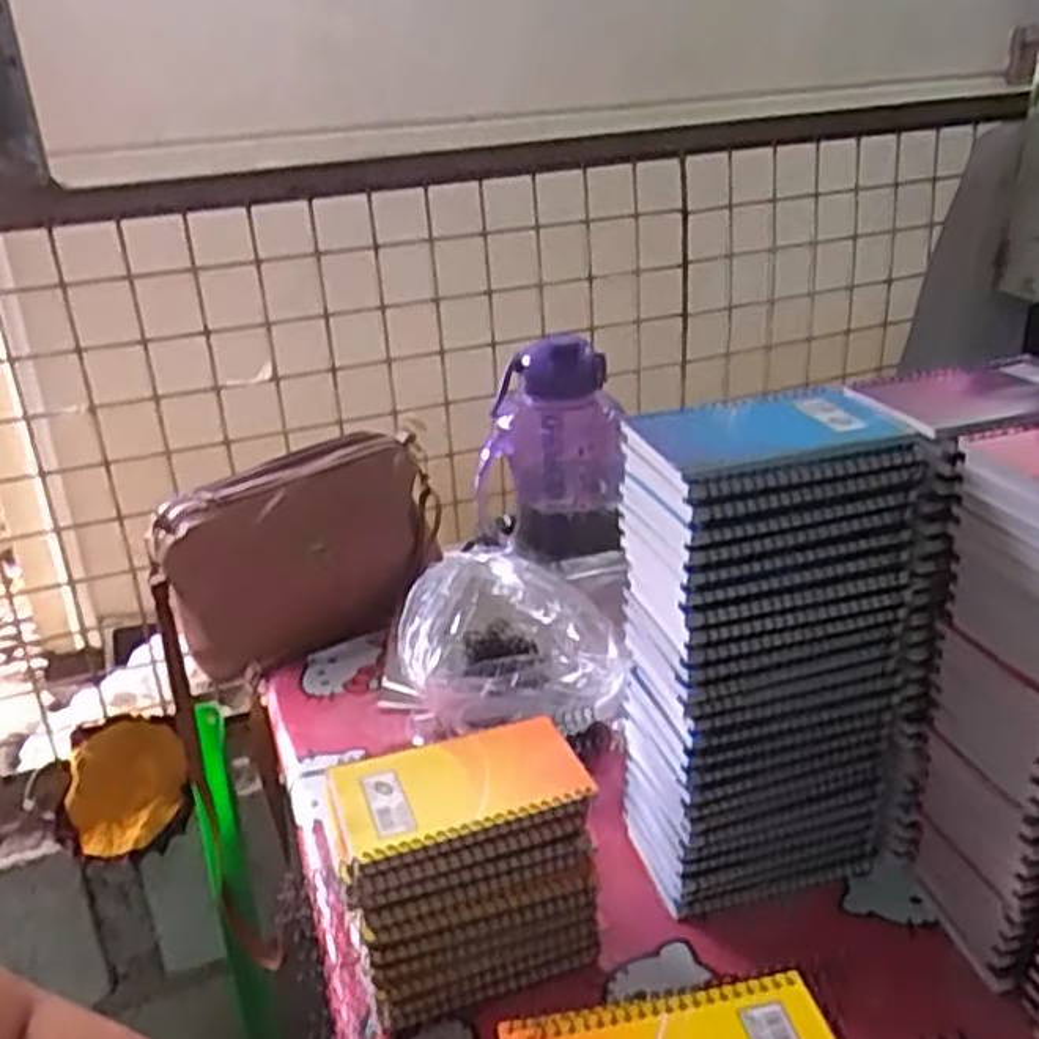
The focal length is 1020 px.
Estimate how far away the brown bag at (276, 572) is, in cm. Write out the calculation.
Edge pixels: (150, 584), (428, 477)
Physical size: about 27.2 cm
Size in pixels = sqrt((428 - 150)^2 + (584 - 477)^2) = 298 px
Distance = focal length * physical size / size in pixels = 1020 * 27.2 / 298 = 93.1 cm
